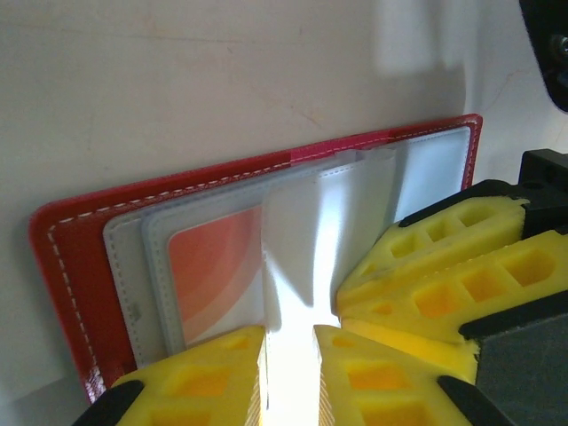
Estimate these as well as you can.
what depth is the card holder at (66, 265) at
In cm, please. 6.4 centimeters from the camera.
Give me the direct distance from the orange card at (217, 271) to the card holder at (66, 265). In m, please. Approximately 0.031 meters.
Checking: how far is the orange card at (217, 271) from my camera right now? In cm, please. 8.1 centimeters from the camera.
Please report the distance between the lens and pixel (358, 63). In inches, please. It's about 3.9 inches away.
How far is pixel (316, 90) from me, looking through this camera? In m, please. Estimated at 0.093 meters.
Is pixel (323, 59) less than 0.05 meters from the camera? nope
